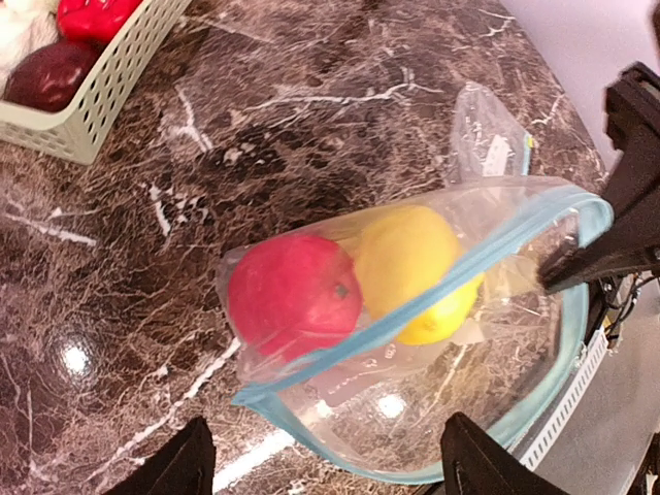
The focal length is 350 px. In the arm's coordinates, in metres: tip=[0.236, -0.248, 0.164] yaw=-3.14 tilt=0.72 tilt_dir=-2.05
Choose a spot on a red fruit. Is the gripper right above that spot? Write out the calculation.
Red fruit: pixel (294, 294)
Spot straight below the gripper: (244, 370)
Offset right in the image: about 0.012 m
Offset up in the image: about 0.048 m
Image right, in the arm's axes = (cos(yaw), sin(yaw)) = (cos(-3.14), sin(-3.14)) = (-1.000, -0.002)
Image up, in the arm's axes = (-sin(yaw), cos(yaw)) = (0.002, -1.000)
Move = offset right * image right + offset up * image up = 0.012 * (-1.000, -0.002) + 0.048 * (0.002, -1.000) = (-0.012, -0.048) m
New position = tip + move = (0.236, -0.248) + (-0.012, -0.048) = (0.224, -0.296) m
Distance to move = sqrt((-0.012)^2 + (-0.048)^2) = 0.049 m
Lined up (within 0.02 m)? 0.049 >= 0.02, so no
